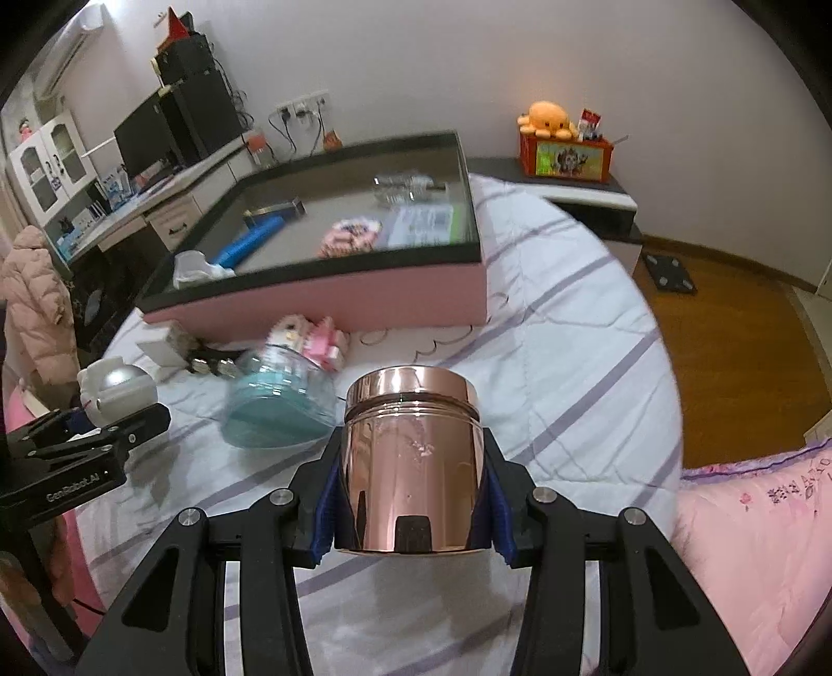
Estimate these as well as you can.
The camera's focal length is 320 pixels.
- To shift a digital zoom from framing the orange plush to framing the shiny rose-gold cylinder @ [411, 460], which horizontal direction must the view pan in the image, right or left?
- Left.
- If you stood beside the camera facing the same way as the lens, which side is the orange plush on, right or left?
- Right.
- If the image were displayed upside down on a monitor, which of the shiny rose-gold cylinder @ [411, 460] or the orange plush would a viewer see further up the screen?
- The shiny rose-gold cylinder.
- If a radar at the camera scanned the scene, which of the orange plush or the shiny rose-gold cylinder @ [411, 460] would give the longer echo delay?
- The orange plush.
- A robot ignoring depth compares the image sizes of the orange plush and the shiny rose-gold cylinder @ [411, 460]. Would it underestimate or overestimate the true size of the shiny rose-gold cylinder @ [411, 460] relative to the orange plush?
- Overestimate.
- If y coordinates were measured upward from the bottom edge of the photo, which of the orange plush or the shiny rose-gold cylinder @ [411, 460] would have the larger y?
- The orange plush.
